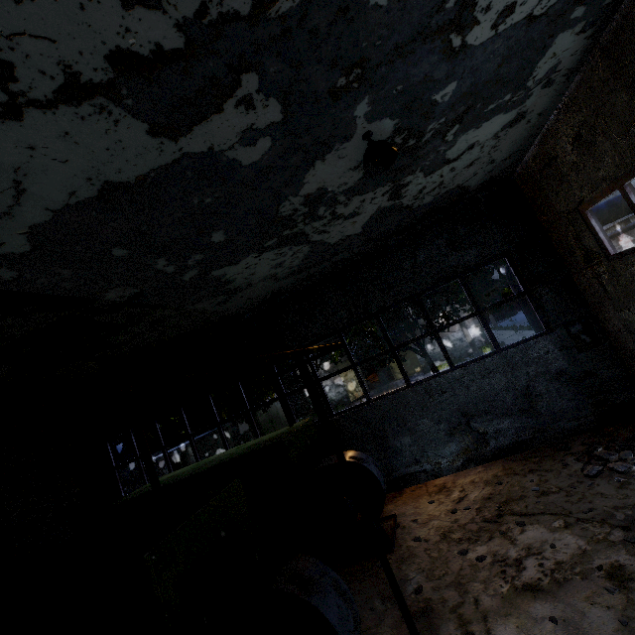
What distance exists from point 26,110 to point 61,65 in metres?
0.51

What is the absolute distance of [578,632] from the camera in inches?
151

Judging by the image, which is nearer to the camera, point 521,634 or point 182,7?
point 182,7

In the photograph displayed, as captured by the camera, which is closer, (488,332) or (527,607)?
(527,607)

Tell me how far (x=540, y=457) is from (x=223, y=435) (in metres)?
9.48

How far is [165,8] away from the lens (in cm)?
229

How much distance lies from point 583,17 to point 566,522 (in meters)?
7.68

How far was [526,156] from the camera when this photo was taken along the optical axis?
7801 millimetres

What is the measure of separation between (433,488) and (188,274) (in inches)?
326

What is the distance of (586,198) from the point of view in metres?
6.48

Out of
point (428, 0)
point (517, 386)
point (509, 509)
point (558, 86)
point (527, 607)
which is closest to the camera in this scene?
point (428, 0)

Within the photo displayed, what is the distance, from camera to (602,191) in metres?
6.05

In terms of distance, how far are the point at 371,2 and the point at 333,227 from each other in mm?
4386

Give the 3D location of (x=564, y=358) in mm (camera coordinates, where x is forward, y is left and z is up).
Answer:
(8297, -6443, -1076)

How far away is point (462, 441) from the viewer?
8922 mm

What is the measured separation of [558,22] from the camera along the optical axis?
4.02m

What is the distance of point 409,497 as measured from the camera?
871 centimetres

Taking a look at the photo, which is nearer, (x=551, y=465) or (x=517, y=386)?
(x=551, y=465)

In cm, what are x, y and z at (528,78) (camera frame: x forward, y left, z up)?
(488, -324, 367)

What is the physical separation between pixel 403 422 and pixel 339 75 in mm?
8579

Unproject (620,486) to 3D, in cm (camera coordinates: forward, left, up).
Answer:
(584, -558, -311)

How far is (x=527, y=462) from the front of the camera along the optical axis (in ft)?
26.0

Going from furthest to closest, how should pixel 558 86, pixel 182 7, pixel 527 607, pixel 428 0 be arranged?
pixel 558 86 → pixel 527 607 → pixel 428 0 → pixel 182 7
